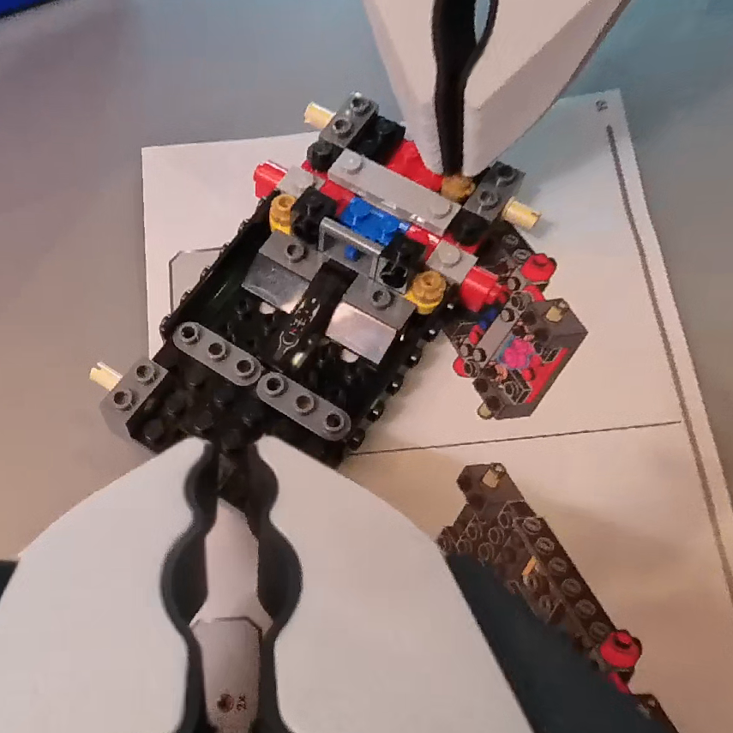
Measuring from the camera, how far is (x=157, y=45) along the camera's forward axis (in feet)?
0.719

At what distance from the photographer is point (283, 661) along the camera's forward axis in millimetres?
74

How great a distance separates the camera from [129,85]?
21.2 cm

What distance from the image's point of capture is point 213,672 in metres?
0.138

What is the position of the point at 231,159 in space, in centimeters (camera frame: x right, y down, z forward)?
(-4.0, -5.5, 20.1)

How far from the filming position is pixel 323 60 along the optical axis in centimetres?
21.9

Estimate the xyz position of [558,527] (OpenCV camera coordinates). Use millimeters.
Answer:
(41, 38, 161)

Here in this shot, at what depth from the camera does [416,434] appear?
168 millimetres

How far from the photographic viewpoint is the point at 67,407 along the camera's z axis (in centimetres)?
16.5

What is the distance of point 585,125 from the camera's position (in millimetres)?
212

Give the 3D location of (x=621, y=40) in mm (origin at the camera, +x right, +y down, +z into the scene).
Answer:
(64, -84, 227)

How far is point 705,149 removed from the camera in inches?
8.33
